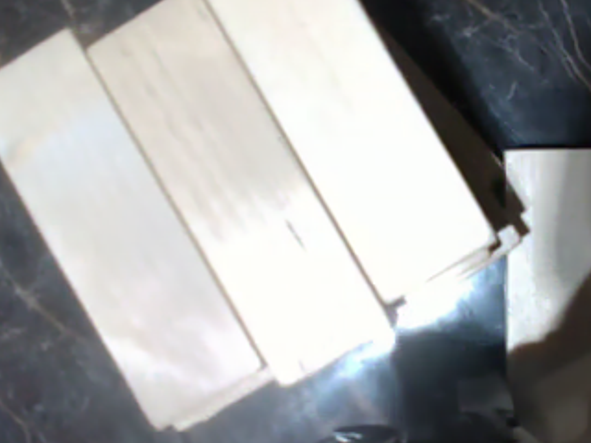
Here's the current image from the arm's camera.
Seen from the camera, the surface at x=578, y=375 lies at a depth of 7.8 in.
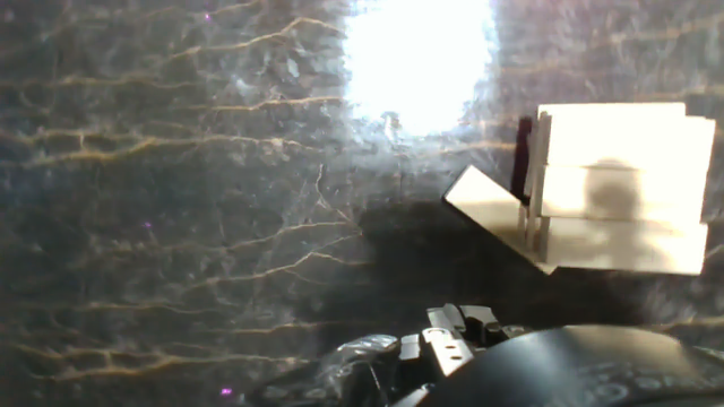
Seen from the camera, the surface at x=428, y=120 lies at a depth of 12.6 in.
